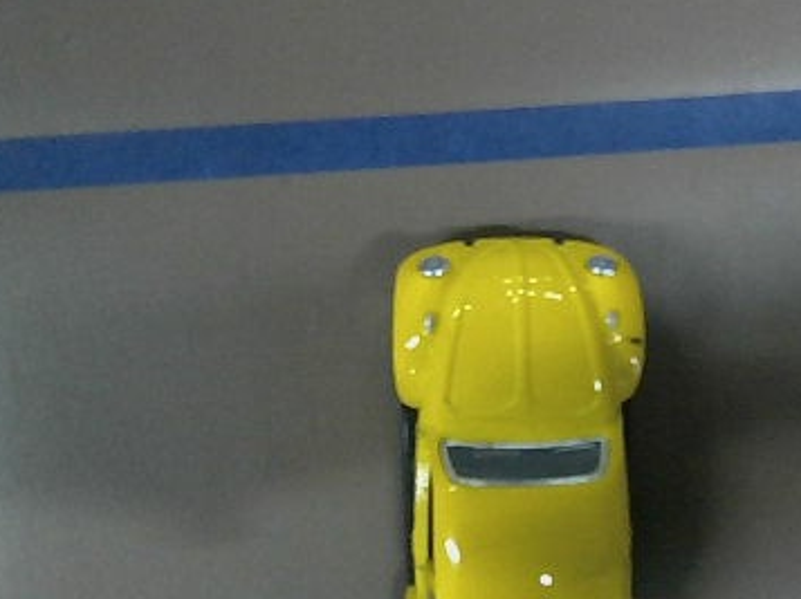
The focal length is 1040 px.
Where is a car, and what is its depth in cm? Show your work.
Pixel: (519, 333)
Edge pixels: (407, 496), (627, 496)
Apparent size = 627 - 407 = 220 px
Physical size ≈ 4.2 cm
Depth = focal length * physical size / apparent size = 1040 * 4.2 / 220 = 19.9 cm
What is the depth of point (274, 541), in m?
0.221
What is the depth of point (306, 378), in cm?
21.5
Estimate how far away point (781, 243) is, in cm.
21.6
